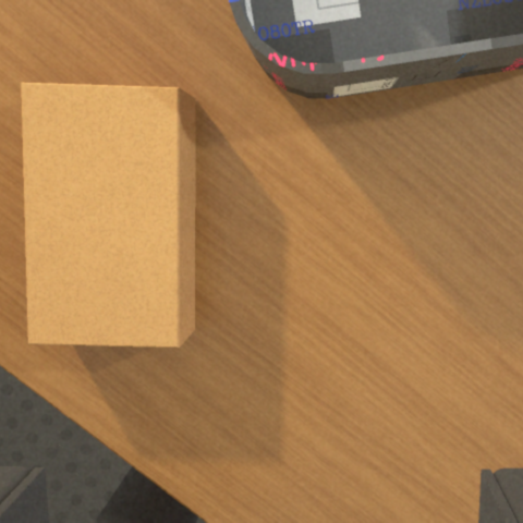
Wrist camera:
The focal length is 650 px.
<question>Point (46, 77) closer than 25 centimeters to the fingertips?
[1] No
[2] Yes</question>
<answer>1</answer>
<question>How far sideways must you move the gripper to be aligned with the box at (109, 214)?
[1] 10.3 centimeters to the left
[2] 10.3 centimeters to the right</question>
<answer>1</answer>
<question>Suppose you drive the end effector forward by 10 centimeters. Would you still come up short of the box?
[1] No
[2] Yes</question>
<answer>2</answer>
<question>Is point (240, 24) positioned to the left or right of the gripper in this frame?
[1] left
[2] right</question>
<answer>1</answer>
